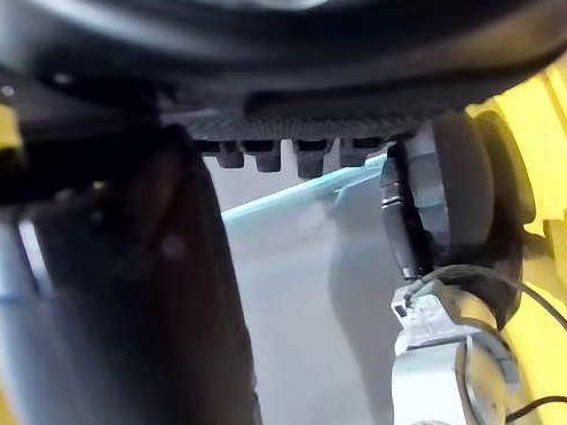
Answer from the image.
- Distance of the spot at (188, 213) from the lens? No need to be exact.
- roughly 6cm
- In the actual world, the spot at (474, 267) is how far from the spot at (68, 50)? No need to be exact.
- roughly 32cm
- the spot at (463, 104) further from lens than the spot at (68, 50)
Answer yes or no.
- yes
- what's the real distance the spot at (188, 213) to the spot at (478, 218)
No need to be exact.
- roughly 28cm
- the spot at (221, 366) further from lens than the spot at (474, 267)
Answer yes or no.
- no
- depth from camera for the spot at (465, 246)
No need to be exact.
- roughly 30cm
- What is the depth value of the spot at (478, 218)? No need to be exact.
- roughly 29cm
